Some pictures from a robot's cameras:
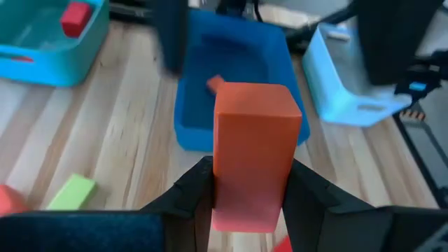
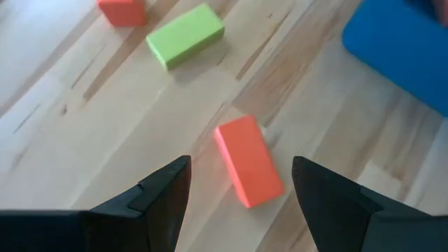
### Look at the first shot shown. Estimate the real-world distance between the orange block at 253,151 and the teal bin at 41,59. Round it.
32 cm

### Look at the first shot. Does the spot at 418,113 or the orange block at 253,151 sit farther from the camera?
the spot at 418,113

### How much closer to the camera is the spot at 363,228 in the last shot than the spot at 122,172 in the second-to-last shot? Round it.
23 cm

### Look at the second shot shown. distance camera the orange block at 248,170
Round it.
15 cm

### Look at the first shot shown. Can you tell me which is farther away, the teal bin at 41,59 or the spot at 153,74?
the spot at 153,74

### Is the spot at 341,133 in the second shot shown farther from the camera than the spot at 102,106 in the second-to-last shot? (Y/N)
N

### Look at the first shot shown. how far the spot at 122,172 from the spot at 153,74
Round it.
18 cm

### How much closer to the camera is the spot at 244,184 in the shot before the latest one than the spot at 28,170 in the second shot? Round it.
8 cm

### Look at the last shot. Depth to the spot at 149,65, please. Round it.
19 cm

